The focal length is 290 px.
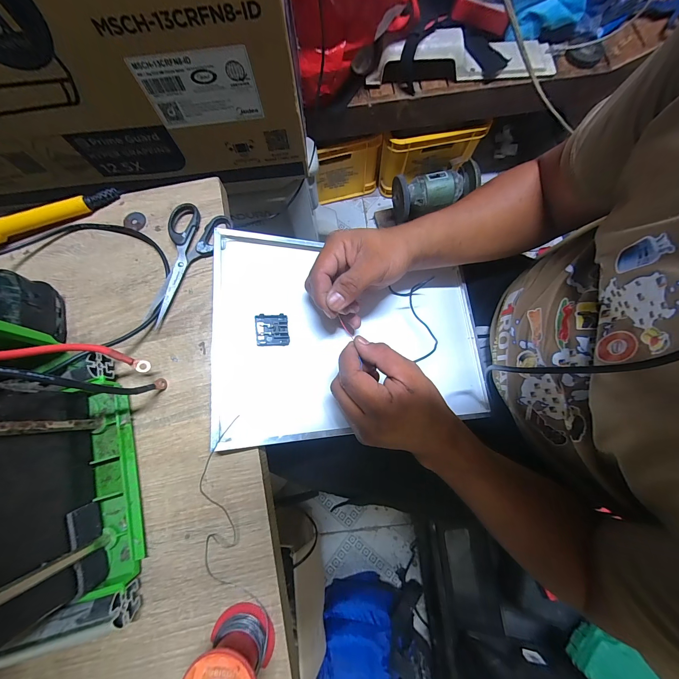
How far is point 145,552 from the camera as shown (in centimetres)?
26.2

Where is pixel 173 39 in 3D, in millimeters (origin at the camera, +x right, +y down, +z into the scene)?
(-197, -356, 344)

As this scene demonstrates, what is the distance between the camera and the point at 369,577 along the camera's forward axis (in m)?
0.877

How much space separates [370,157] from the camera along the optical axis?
105.2cm

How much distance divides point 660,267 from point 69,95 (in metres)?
0.675

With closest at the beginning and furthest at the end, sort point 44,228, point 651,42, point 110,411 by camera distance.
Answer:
point 110,411
point 44,228
point 651,42

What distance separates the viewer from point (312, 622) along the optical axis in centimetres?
66.7

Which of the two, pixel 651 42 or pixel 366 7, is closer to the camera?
pixel 366 7

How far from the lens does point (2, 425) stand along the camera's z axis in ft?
0.653

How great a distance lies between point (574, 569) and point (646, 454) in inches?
5.49

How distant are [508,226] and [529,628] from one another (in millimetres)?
1002

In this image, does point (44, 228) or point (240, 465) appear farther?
point (44, 228)

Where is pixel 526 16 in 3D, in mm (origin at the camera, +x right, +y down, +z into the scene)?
(506, -874, 786)

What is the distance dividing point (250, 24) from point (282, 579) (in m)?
0.594

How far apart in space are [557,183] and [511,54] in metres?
0.795

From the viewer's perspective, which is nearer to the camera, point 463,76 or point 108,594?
point 108,594

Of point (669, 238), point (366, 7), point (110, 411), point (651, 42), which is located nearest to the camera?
point (669, 238)

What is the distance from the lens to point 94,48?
0.347 m

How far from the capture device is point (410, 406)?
25.0cm

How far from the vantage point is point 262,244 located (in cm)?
34.1

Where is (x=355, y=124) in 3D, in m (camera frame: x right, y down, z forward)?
(0.049, -0.656, 0.886)

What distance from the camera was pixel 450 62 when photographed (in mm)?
784

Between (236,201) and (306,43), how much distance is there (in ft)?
1.371
